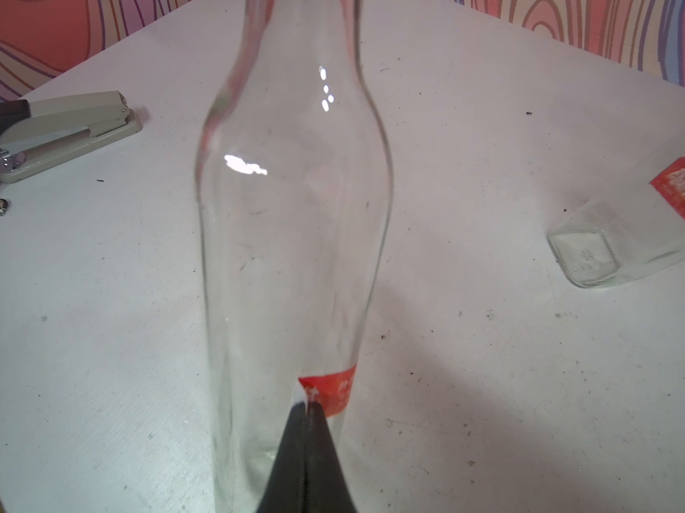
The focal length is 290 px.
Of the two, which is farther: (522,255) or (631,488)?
(522,255)

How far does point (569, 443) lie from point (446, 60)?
40.4 centimetres

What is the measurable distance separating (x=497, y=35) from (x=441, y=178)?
26.9 cm

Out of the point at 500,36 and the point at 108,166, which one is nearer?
the point at 108,166

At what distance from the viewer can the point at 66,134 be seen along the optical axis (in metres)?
0.268

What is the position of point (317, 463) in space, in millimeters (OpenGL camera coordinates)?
(-6, -46, -68)

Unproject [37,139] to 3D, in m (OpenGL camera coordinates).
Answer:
(-0.311, 0.112, -0.257)

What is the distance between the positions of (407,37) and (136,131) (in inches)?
14.80

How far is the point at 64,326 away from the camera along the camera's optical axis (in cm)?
21.1

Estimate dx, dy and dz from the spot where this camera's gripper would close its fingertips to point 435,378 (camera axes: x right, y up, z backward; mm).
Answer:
(77, -34, -128)

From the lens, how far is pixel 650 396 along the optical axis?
0.233 metres

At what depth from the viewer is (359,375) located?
21.8cm

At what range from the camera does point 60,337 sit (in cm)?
20.8

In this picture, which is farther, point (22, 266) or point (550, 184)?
point (550, 184)

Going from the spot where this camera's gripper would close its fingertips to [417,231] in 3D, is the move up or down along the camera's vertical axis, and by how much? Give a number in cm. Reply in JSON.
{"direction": "up", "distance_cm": 7.3}

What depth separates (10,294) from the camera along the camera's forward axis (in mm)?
217

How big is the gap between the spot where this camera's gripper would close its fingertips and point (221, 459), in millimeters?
140

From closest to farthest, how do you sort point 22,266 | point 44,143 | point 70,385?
1. point 70,385
2. point 22,266
3. point 44,143

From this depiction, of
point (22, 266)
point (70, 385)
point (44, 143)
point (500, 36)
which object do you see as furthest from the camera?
point (500, 36)

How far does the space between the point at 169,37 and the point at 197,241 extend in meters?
0.332

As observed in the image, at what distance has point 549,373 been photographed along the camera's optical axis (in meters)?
0.232

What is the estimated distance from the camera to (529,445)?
0.210 metres

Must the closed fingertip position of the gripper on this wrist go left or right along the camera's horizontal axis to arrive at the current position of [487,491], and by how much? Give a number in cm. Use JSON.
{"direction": "right", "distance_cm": 10.2}

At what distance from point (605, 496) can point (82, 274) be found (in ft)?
1.364

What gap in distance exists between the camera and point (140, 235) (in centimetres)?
25.1

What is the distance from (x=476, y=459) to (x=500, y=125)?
0.313 m

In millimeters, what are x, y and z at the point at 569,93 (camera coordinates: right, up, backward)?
(267, 181, -378)
